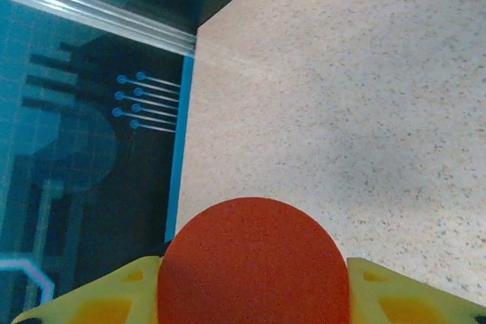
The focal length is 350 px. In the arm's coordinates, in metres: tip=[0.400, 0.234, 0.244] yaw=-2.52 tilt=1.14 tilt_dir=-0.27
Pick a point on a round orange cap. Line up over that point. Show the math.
Round orange cap: pixel (253, 277)
Where the gripper would land: (256, 280)
Offset right in the image ~ 0.008 m
Offset up in the image ~ 0.001 m
Image right, in the arm's axes = (cos(yaw), sin(yaw)) = (cos(-2.52), sin(-2.52)) = (-0.813, -0.582)
Image up, in the arm's axes = (-sin(yaw), cos(yaw)) = (0.582, -0.813)
Move = offset right * image right + offset up * image up = 0.008 * (-0.813, -0.582) + 0.001 * (0.582, -0.813) = (-0.006, -0.005) m
New position = tip + move = (0.400, 0.234) + (-0.006, -0.005) = (0.394, 0.229) m
Distance to move = sqrt((-0.006)**2 + (-0.005)**2) = 0.008 m
Lined up already (within 0.02 m)? 0.008 < 0.02, so yes
